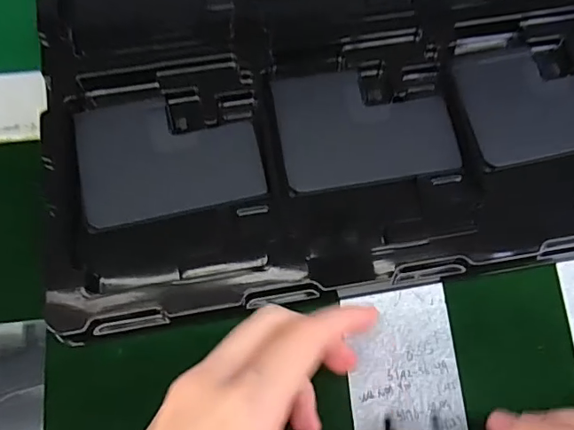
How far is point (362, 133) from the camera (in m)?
0.26
